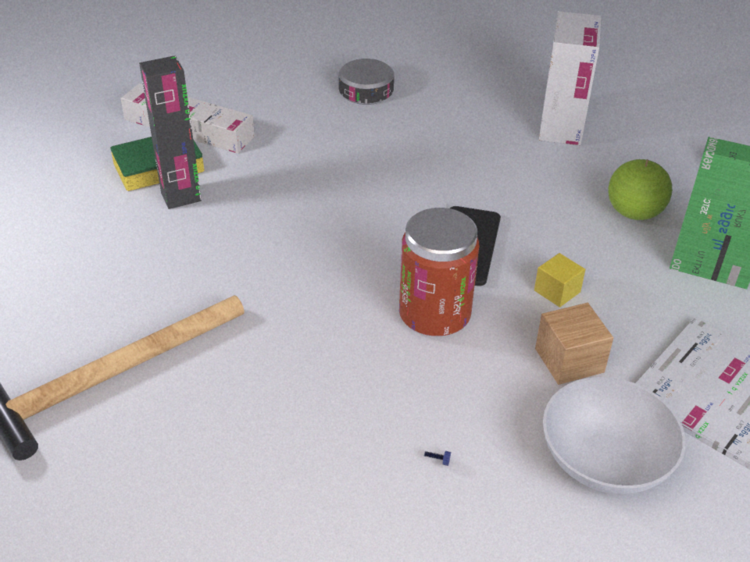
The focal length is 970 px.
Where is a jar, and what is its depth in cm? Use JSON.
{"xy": [438, 271], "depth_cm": 104.5}
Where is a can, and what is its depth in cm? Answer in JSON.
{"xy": [366, 81], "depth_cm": 146.2}
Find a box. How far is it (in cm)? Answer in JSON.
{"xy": [171, 130], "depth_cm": 121.0}
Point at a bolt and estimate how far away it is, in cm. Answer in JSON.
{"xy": [440, 457], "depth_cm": 98.4}
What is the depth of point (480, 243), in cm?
123.0
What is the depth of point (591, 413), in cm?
102.3
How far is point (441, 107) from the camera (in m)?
1.477
